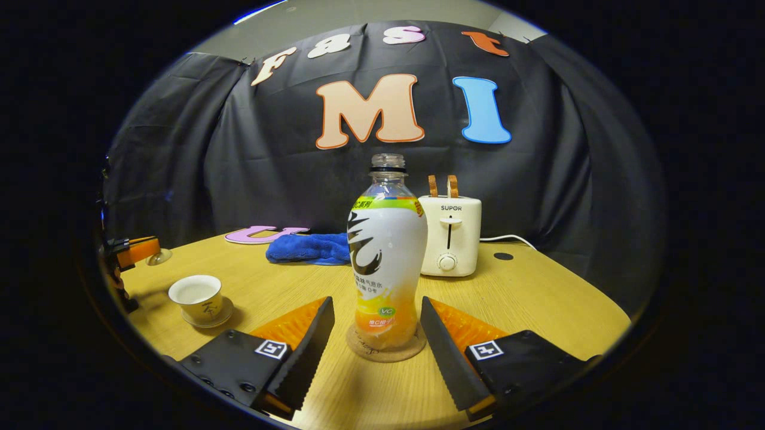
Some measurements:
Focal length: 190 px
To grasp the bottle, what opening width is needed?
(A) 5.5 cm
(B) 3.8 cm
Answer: (A) 5.5 cm
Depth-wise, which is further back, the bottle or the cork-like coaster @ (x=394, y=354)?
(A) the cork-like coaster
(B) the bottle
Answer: (A) the cork-like coaster
